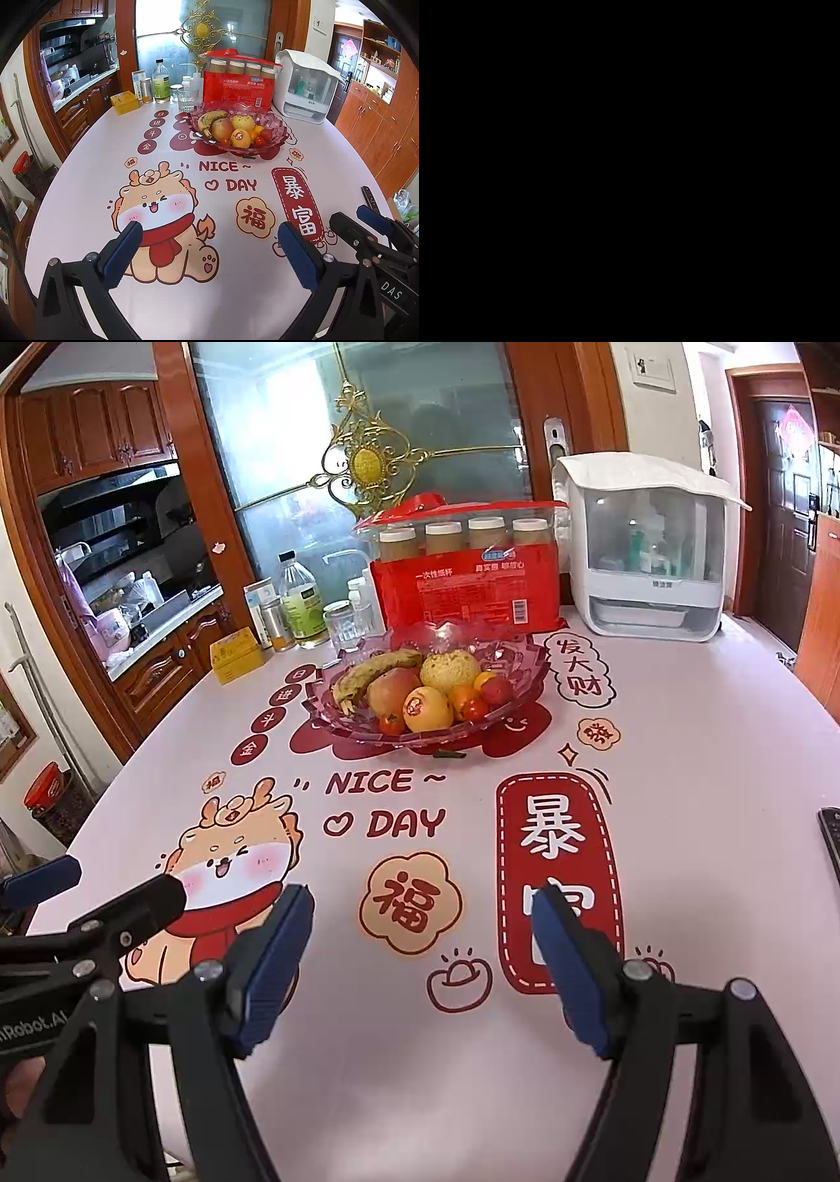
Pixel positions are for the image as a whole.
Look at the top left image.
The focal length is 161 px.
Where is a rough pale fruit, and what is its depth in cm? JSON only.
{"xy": [243, 122], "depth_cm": 42.8}
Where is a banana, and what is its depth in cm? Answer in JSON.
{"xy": [210, 119], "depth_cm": 41.7}
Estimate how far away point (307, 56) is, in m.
0.41
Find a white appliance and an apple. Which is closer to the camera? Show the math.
White appliance: pixel (306, 86), depth ≈ 49.3 cm
Apple: pixel (222, 128), depth ≈ 40.3 cm
Depths: 40.3 < 49.3
Answer: apple
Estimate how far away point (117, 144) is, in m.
0.43
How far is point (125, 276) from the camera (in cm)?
20.7
